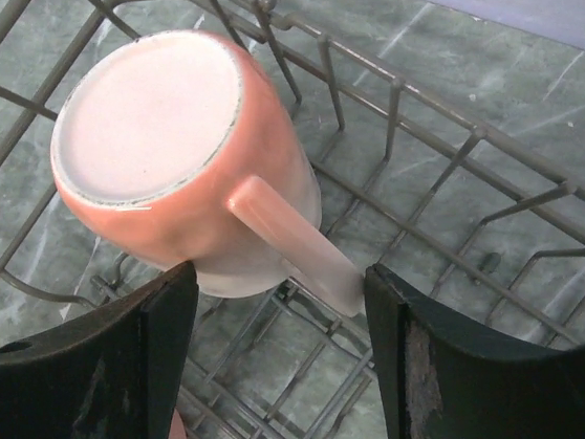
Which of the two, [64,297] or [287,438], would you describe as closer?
[287,438]

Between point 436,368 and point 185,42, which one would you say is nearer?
point 436,368

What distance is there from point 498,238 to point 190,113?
0.534 feet

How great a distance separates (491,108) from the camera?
0.21 metres

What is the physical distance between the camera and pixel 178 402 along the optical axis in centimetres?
22.8

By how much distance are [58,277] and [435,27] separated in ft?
0.86

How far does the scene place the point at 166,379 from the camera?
0.359 ft

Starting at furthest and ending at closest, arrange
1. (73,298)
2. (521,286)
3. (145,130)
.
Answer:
(73,298)
(521,286)
(145,130)

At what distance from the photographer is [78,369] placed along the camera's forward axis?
0.210 ft

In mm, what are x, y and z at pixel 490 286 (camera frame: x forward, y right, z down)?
(202, 98, 33)

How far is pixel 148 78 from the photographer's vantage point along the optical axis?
0.13 m

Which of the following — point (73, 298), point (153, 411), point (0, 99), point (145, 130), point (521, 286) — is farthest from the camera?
point (0, 99)

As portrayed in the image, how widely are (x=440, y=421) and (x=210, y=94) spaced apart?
0.10 meters

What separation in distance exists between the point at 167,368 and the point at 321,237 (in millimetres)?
60

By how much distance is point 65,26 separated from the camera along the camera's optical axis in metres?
0.27

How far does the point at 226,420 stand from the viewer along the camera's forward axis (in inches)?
8.76

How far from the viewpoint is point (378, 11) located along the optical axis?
22.7cm

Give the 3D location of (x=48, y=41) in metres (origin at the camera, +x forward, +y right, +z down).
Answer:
(0.269, -0.160, -0.117)

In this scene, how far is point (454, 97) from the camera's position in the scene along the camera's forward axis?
0.21 metres

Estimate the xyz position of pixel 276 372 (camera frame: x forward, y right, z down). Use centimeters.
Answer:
(22.0, -0.9, 8.2)

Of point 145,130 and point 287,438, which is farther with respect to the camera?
point 287,438

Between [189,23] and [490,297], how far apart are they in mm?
230

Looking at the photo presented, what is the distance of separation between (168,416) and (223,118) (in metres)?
0.08
